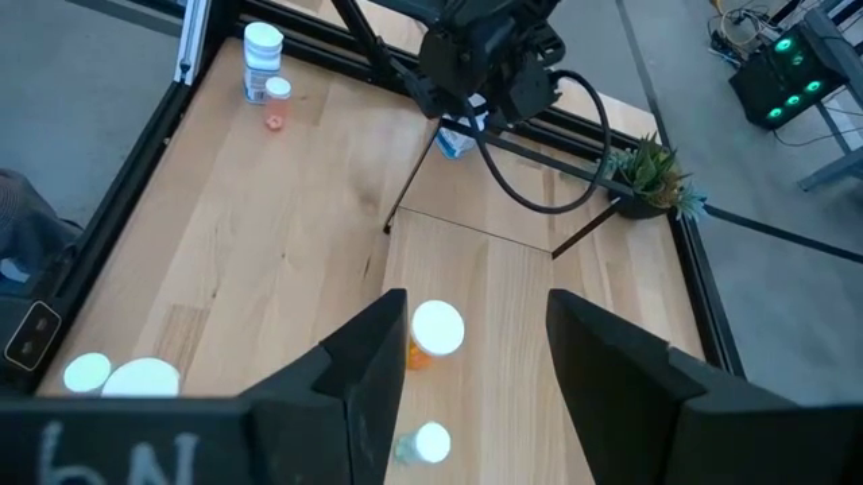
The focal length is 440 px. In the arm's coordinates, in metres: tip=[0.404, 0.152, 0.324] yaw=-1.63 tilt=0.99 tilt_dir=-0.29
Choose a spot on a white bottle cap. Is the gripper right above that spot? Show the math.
White bottle cap: pixel (436, 322)
Spot straight below the gripper: (313, 470)
Error right in the picture: about 0.070 m
Error up in the picture: about 0.099 m
Picture right, in the arm's axes = (cos(yaw), sin(yaw)) = (cos(-1.63), sin(-1.63)) = (-0.059, -0.998)
Picture up, in the arm's axes = (-sin(yaw), cos(yaw)) = (0.998, -0.059)
Move = error right * picture right + error up * picture up = 0.070 * (-0.059, -0.998) + 0.099 * (0.998, -0.059) = (0.095, -0.076) m
New position = tip + move = (0.404, 0.152) + (0.095, -0.076) = (0.499, 0.076) m
Length of the move = sqrt(0.095^2 + (-0.076)^2) = 0.122 m
Lined up (within 0.02 m)? 0.122 >= 0.02, so no
